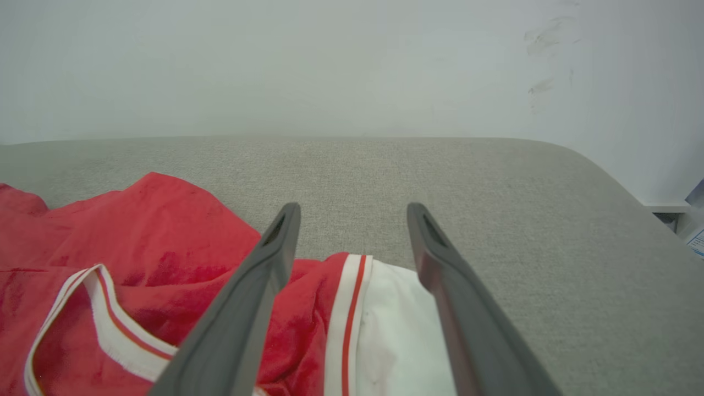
quick q: the plain white wall at pixel (275, 55) under 30 cm from the cam? Don't guess: give "not visible" if it isn't shown. no
what is distance of the spot at pixel (326, 38) to the camera about 48.4 cm
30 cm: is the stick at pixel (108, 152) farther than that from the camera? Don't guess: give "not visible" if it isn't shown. not visible
